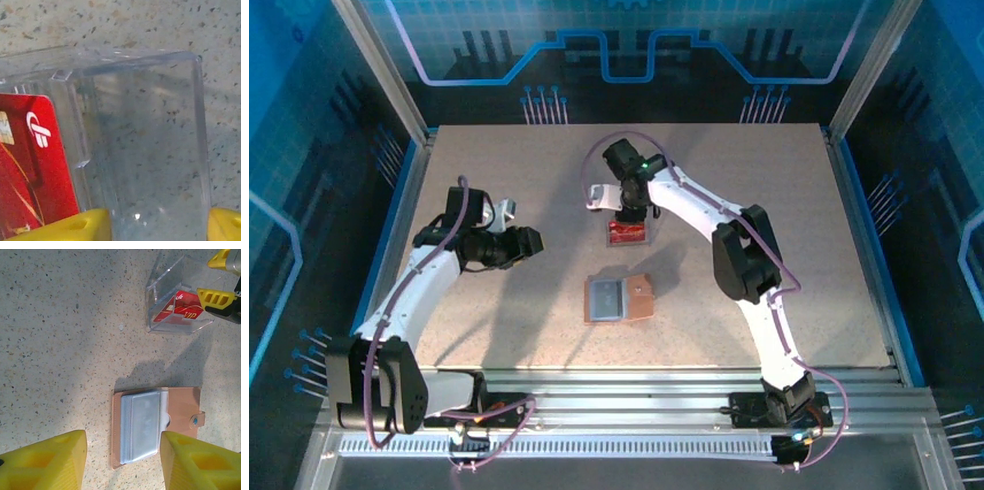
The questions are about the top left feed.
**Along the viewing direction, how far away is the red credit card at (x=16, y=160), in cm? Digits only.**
10.2

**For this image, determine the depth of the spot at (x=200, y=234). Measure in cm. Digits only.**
17.4

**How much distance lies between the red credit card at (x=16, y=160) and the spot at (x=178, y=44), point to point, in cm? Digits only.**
8.4

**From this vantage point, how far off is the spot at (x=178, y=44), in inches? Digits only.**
5.5

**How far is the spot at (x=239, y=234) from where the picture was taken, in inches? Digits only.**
2.8

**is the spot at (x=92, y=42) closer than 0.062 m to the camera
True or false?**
False

